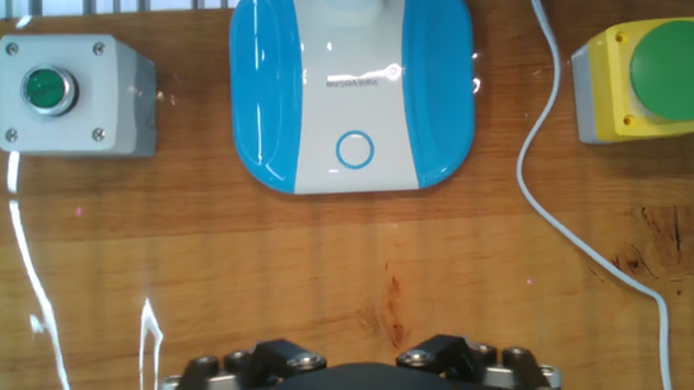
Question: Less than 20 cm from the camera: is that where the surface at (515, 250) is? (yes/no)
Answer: no

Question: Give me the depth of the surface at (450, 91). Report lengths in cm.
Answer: 39.3 cm

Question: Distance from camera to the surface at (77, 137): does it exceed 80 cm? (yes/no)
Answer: no

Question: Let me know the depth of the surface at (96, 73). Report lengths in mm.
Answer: 357 mm

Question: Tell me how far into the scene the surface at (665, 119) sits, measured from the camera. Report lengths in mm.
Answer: 347 mm

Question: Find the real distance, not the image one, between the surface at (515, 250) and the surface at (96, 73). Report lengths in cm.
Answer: 30.4 cm

